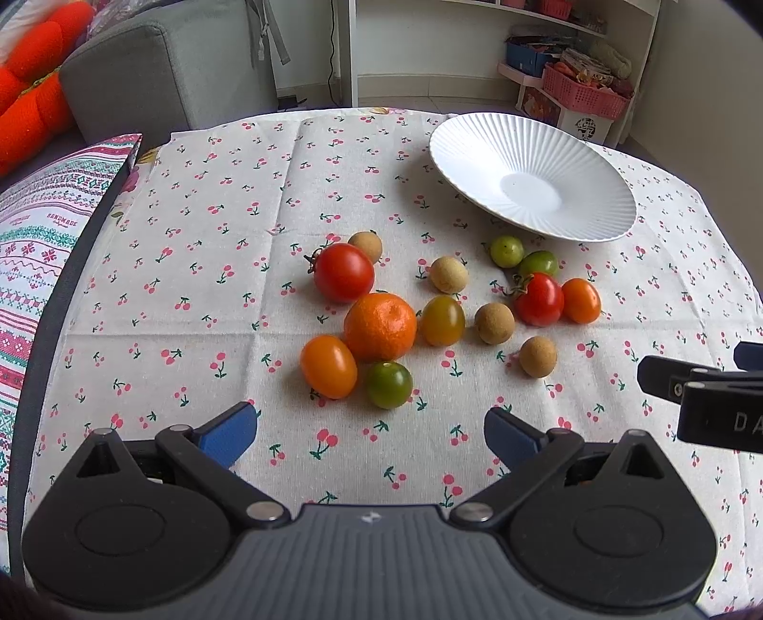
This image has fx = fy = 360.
Which of the image's two halves, left or right, should you print if you want the white ribbed plate near (525, 170) in the print?
Answer:
right
On a slide of this picture viewed from its reverse side, which way from the orange near (380, 325) is the red tomato near (539, 304), right or left?
Answer:
left
Imagine looking back at the camera from the far side of the scene. Would the orange near (380, 325) be on your left or right compared to the red tomato near (539, 304)?
Answer:
right
